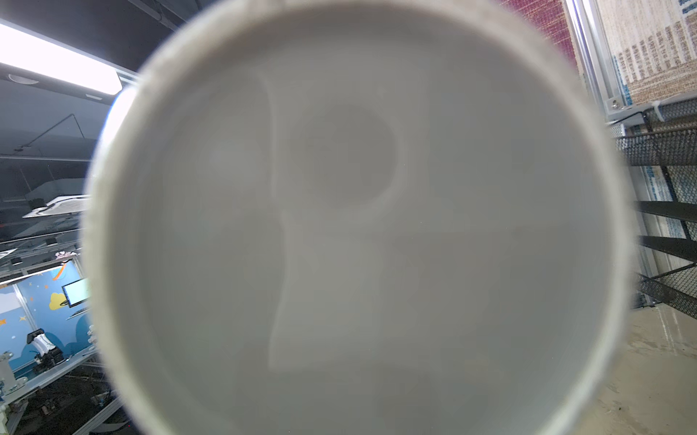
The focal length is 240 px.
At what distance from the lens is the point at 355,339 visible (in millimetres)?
101

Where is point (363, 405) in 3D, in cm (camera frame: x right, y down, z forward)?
(0.5, 4.6, 6.2)

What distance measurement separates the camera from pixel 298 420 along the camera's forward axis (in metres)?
0.093

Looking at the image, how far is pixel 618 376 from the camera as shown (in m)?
0.428

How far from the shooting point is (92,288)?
0.298 ft

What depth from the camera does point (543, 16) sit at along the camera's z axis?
0.539 metres

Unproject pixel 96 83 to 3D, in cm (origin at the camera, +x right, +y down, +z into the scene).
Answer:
(-55.0, -27.3, 54.2)

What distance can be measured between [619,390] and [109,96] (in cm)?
115.4

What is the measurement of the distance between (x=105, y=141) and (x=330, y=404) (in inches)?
4.29

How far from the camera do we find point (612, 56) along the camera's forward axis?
50.4 cm

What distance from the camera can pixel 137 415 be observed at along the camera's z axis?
89 mm

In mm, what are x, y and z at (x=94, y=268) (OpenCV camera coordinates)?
(-93, 19, 91)

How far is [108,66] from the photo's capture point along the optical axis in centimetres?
56.1

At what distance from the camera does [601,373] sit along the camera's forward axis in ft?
0.297
